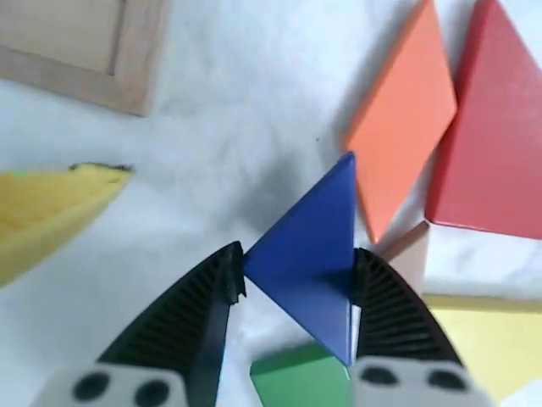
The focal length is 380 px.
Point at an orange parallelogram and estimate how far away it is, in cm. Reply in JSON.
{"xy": [402, 119], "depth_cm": 11.3}
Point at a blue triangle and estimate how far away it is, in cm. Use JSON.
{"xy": [309, 255], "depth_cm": 11.1}
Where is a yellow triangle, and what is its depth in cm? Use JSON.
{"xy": [483, 340], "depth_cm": 12.9}
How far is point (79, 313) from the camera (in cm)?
13.7
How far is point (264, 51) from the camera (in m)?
0.11
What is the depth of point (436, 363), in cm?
7.7
